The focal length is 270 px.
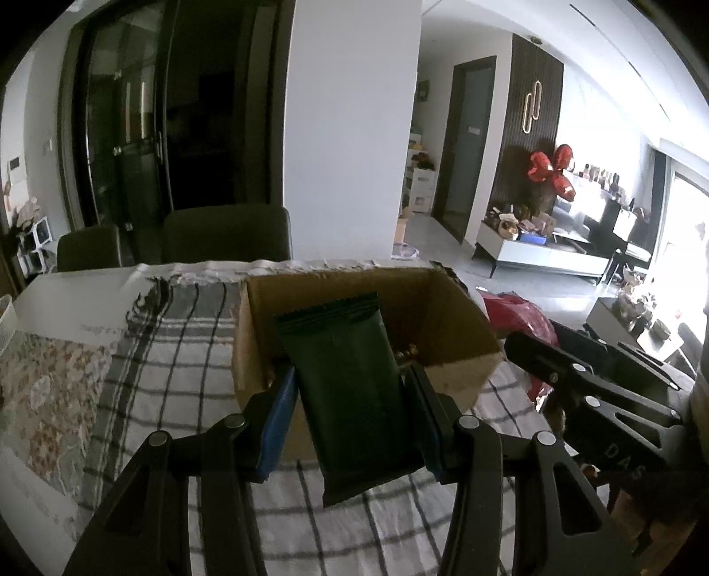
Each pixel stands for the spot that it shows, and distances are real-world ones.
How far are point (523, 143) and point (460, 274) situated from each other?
1.376 m

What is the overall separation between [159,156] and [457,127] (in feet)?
10.065

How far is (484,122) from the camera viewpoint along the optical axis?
2.051 meters

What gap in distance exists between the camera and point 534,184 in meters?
1.947

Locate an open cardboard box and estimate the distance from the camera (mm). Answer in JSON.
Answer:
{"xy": [448, 310], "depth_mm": 309}

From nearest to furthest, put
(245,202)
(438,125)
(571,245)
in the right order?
1. (245,202)
2. (571,245)
3. (438,125)

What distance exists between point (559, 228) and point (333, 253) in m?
2.499

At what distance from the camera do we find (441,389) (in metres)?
0.213

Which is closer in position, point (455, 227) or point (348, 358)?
point (348, 358)

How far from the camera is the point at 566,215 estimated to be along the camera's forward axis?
7.047 feet

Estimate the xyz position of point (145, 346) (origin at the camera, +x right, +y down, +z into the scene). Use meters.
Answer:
(-0.346, 0.075, 0.357)

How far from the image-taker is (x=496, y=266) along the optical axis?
2092 mm

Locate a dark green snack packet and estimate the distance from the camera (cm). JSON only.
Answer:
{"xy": [349, 390], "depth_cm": 11.0}

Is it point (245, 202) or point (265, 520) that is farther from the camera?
point (245, 202)

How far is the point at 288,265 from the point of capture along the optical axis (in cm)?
59.3

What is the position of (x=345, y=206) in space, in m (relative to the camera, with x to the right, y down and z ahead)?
(-0.029, -0.473, 1.301)

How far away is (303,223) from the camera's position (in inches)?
52.18

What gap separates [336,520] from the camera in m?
0.208

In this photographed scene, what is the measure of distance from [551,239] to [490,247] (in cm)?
77.2
